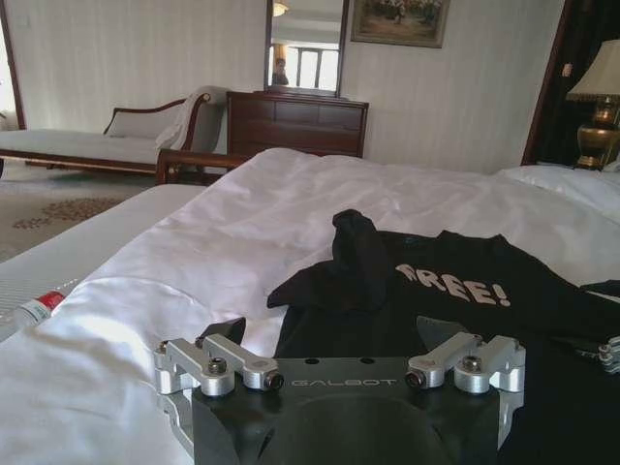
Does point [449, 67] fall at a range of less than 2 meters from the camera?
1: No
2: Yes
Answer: 1: No
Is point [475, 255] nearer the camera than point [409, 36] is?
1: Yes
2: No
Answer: 1: Yes
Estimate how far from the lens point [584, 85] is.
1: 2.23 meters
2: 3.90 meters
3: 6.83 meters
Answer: 1: 2.23 meters
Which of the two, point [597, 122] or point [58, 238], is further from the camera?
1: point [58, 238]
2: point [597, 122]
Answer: 2: point [597, 122]
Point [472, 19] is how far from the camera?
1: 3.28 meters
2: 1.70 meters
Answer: 1: 3.28 meters
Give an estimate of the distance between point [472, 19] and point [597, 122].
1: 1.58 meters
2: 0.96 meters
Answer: 1: 1.58 meters
